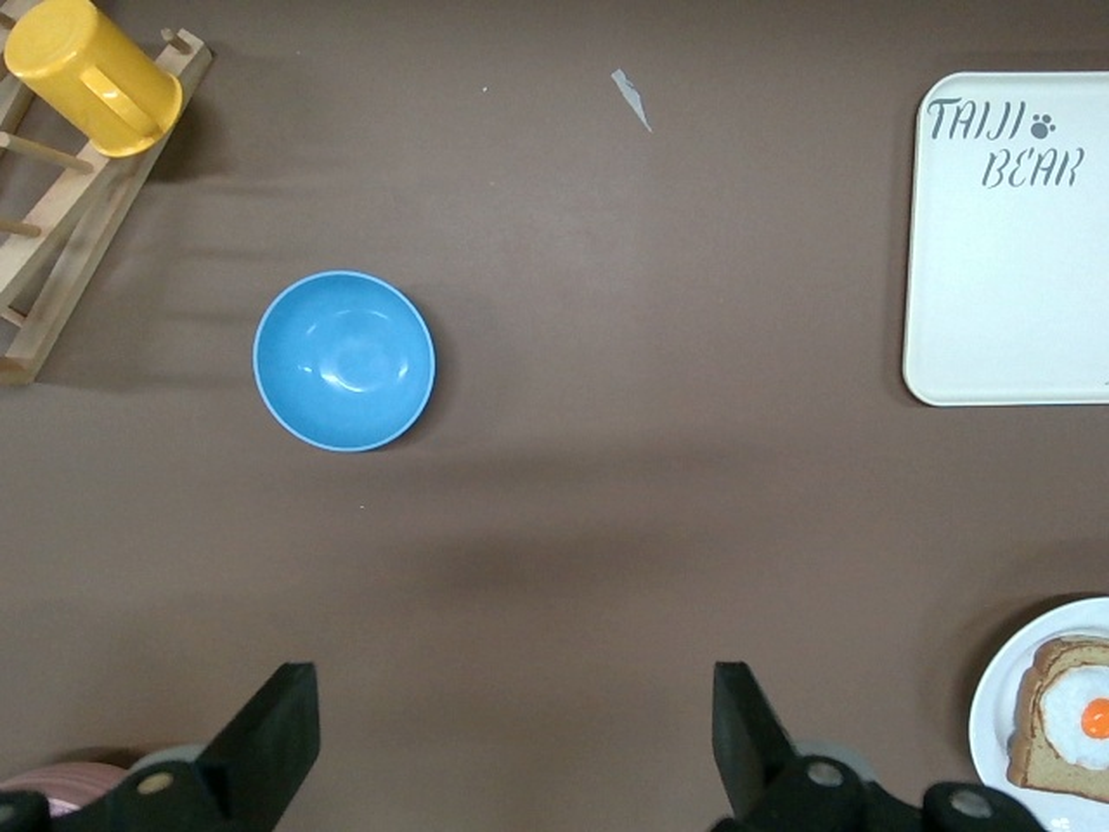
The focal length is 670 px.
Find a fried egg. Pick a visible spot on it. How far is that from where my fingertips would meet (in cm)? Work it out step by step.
Where the fingertips would meet: at (518, 677), depth ≈ 16.4 cm
Fried egg: at (1076, 701), depth ≈ 57.7 cm
Forward = object depth - fingertip depth = 57.7 - 16.4 = 41.3 cm
Right of the fingertips ≈ 45.8 cm
Down from the fingertips ≈ 17.8 cm
Straight-line distance = sqrt(forward^2 + right^2 + down^2) = sqrt(41.3^2 + 45.8^2 + 17.8^2) = 64.2 cm
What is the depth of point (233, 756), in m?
0.114
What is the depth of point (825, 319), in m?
0.557
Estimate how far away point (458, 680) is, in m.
0.591
